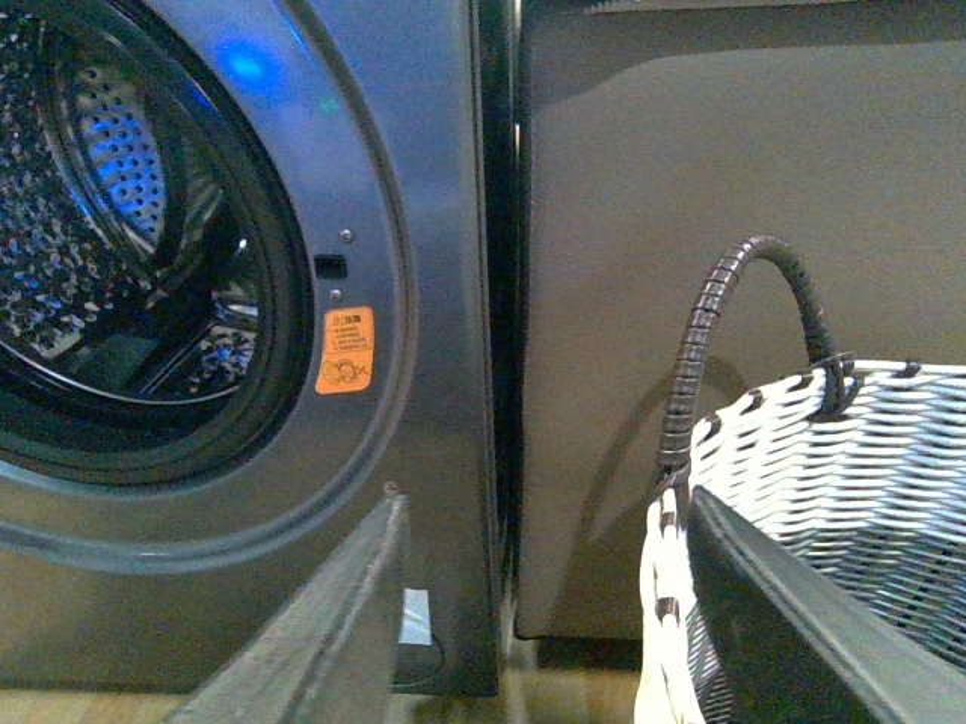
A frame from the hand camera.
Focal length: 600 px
Operator: from the fingertips, is the dark wrapped handle at (707, 309) under 260 mm away
Return a boolean.
Robot: True
Operator: Determine the left-right offset of the white woven basket at (846, 451) from the fingertips. Roughly is fine.
Robot: 189 mm right
Operator: Robot self-check: advance 400 mm in gripper direction; still short of the white woven basket at (846, 451)? Return a boolean.
Robot: False
